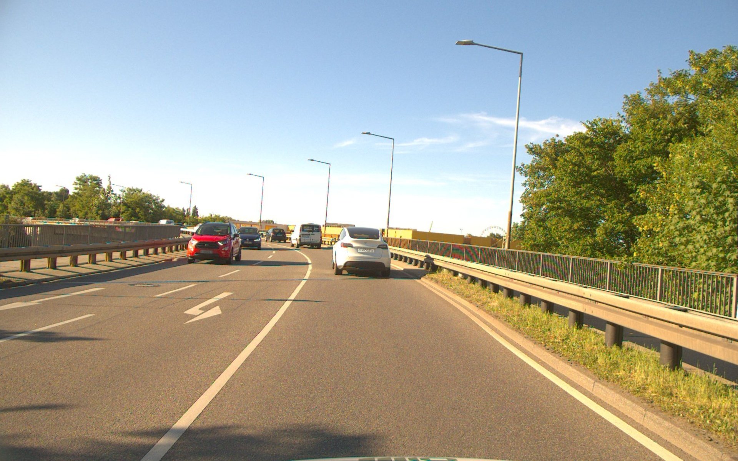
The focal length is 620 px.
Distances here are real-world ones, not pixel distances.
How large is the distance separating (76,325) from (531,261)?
15.0m

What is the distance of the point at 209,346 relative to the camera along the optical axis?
8.14 metres

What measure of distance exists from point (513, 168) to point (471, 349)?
17.1 metres

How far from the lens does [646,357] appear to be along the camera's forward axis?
6808 millimetres

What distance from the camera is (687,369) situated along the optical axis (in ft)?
21.1

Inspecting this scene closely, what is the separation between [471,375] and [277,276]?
45.8 feet

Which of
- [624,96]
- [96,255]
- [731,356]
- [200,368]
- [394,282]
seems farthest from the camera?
[624,96]

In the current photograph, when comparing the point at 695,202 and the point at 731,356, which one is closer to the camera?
the point at 731,356

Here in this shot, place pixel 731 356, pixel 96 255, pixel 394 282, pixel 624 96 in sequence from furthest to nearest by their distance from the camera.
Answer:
pixel 624 96, pixel 96 255, pixel 394 282, pixel 731 356

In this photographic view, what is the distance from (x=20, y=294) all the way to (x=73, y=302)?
200cm

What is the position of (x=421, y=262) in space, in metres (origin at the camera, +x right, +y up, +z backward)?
(1.95, -1.43, -26.21)

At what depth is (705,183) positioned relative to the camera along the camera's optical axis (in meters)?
10.3

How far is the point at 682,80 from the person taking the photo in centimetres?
2357

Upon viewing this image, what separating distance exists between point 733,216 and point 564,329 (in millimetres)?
3736

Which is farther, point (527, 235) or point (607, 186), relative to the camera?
point (527, 235)

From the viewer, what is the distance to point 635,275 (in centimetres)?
1346

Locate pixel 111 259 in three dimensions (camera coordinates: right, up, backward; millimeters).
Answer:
(-9311, -1097, -21952)

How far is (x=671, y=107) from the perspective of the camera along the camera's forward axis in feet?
71.0

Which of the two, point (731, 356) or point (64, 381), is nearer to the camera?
point (731, 356)

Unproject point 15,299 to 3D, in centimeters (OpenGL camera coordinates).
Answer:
(-707, -136, -1222)

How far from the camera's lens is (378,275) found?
21.7m

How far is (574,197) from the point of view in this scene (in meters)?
22.0

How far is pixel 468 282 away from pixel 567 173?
6617 millimetres
